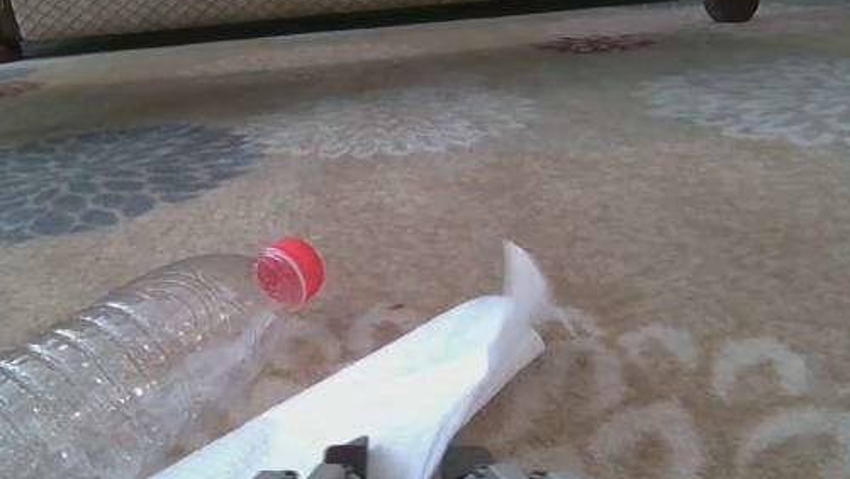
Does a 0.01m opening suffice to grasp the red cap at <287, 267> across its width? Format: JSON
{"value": false}
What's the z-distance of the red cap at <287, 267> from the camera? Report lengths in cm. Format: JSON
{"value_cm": 30.9}
